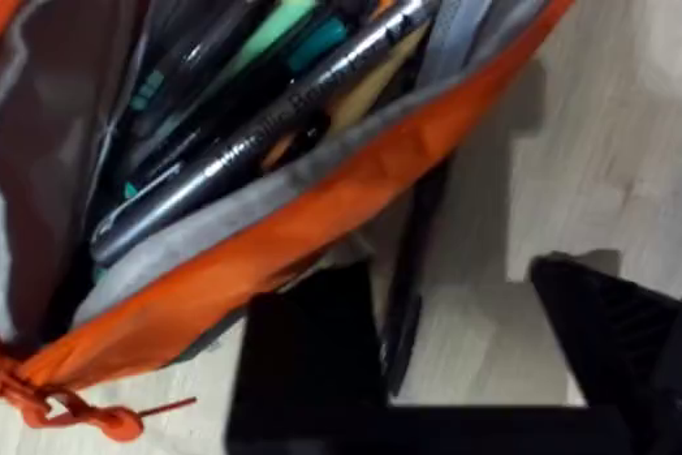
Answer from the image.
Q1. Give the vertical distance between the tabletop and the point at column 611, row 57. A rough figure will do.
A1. Its height is 0 millimetres.

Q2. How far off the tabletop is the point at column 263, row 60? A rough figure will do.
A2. It's 35 millimetres up.

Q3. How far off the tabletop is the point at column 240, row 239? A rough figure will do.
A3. Its height is 90 millimetres.

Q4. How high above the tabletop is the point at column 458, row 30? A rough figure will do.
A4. Its height is 41 millimetres.

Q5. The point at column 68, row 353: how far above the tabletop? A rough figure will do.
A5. It's 95 millimetres up.

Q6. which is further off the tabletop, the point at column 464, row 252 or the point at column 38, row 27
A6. It's the point at column 38, row 27.

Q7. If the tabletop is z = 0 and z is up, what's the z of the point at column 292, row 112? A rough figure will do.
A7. It's 41 millimetres up.

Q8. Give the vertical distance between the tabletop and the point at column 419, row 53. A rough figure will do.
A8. It's 29 millimetres up.

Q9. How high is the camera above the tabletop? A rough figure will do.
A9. The camera is at 205 millimetres.

